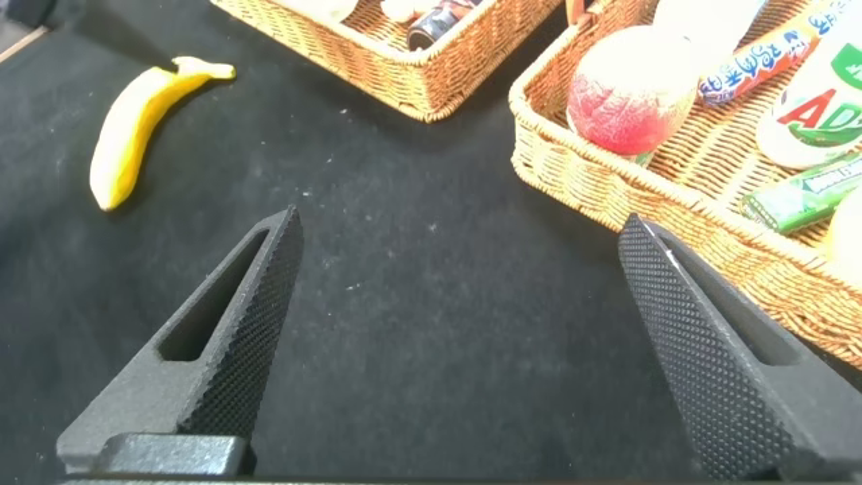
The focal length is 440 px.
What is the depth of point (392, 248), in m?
0.33
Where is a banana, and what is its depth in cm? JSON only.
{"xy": [135, 127], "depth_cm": 41.9}
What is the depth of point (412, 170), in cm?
35.7
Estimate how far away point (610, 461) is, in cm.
23.6
